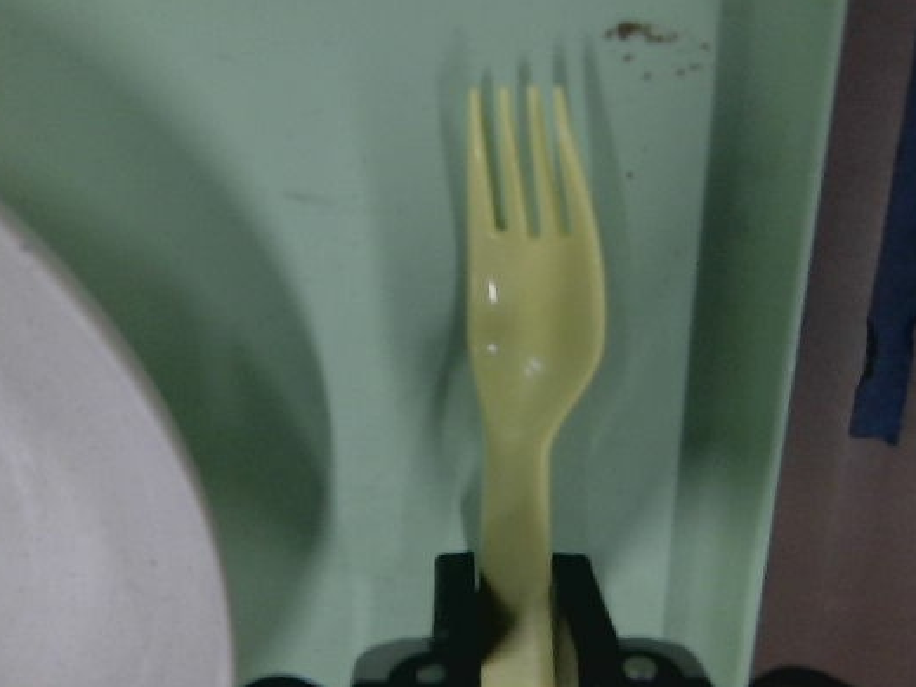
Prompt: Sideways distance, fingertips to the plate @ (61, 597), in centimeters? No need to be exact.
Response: left 9 centimeters

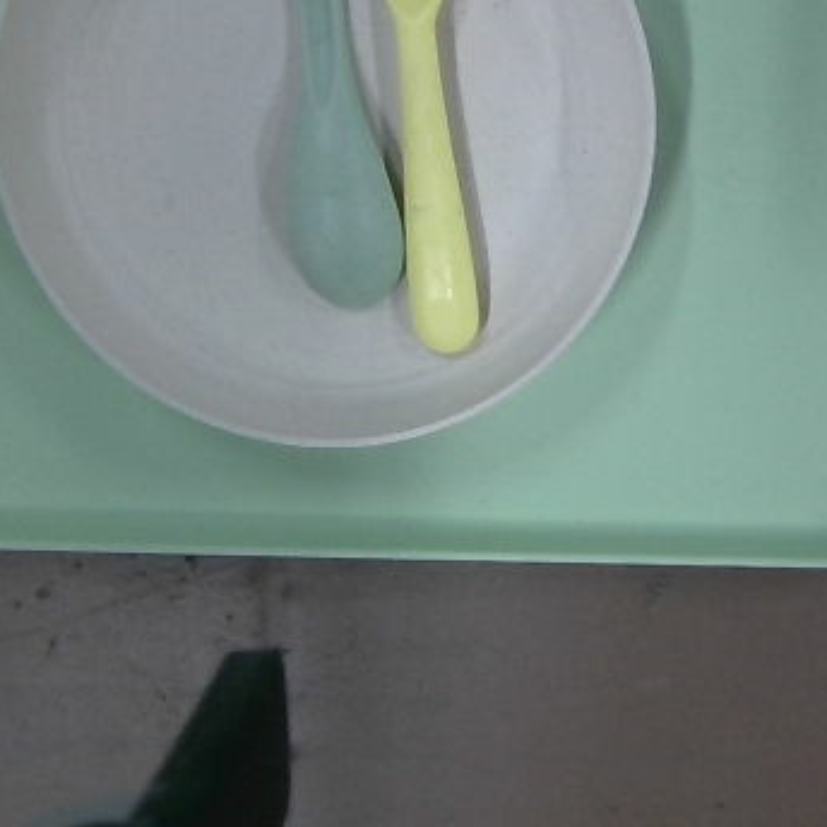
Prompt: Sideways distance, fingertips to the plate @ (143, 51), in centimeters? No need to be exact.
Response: left 14 centimeters

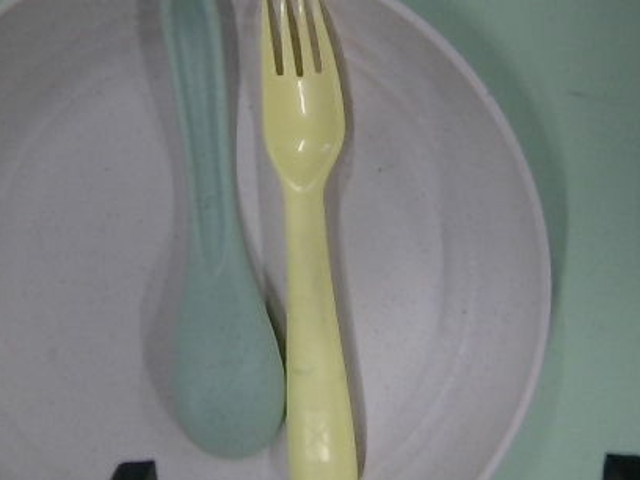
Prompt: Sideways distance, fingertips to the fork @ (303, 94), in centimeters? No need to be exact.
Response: left 2 centimeters

